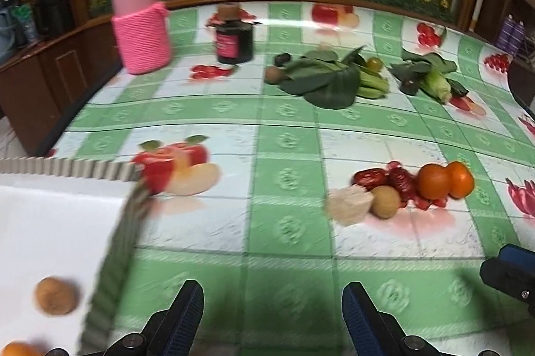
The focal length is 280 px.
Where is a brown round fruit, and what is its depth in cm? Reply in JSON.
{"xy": [385, 202], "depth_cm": 19.1}
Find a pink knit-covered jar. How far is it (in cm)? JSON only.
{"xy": [141, 32], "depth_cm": 29.6}
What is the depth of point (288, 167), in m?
0.233
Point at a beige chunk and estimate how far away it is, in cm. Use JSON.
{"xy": [348, 205], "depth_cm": 18.7}
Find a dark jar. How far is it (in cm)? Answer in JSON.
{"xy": [234, 42], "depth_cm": 33.3}
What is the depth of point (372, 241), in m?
0.192
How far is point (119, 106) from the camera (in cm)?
29.7
